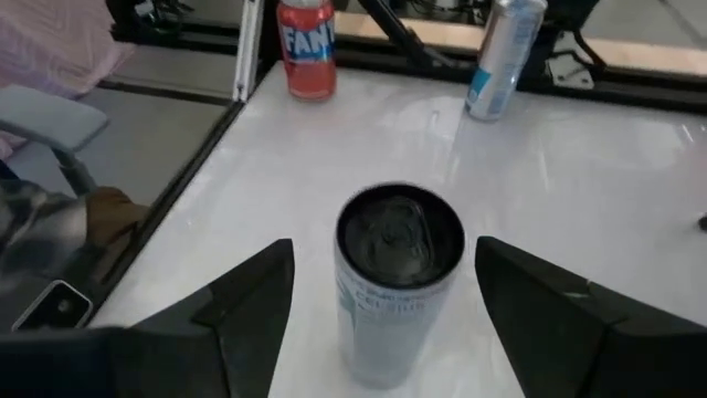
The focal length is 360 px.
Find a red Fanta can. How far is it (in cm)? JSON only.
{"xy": [305, 16], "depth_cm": 38.2}
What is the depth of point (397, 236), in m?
0.15
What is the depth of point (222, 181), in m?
0.38
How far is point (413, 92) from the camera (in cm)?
48.9
